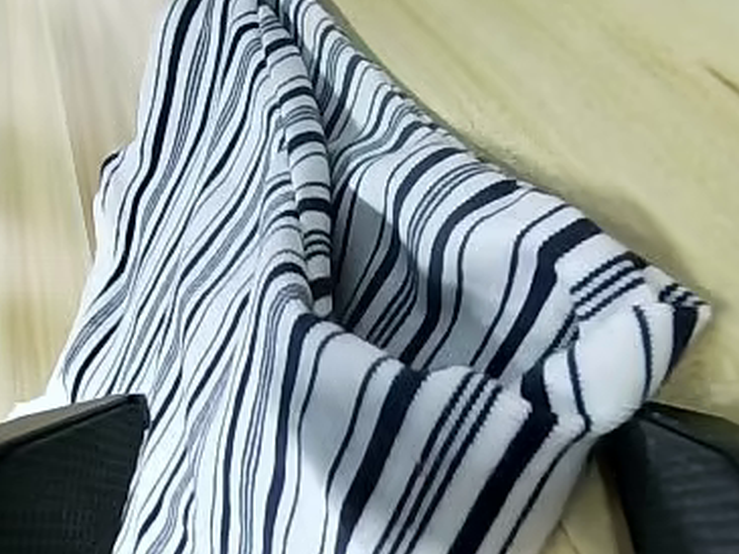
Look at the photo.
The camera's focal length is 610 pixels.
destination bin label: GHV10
<question>Is point (75, 118) nearer the camera than the spot at (349, 371) is? Yes or no?</question>
<answer>no</answer>
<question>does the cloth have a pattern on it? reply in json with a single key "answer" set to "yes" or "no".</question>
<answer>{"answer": "yes"}</answer>
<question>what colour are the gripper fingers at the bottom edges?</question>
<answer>black</answer>
<question>Length of the straight line joining point (545, 502) and the spot at (349, 371), in mm? Use a full sentence.</question>
<answer>Measured in 3D, the distance from point (545, 502) to the spot at (349, 371) is 42 mm.</answer>
<question>is point (545, 502) behind point (264, 403) depth-wise
Yes or no?</question>
<answer>no</answer>
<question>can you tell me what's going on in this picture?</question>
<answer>a striped piece of cloth lies crumpled and folded on a pale wooden surface, with two dark gripper fingers at the lower left and right.</answer>
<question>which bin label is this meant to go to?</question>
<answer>it should go to the bin labelled GHV10.</answer>
<question>How far is point (280, 231) from where the picture was taken, in mm? Use a full sentence.</question>
<answer>The z-distance from the camera to point (280, 231) is 147 mm.</answer>
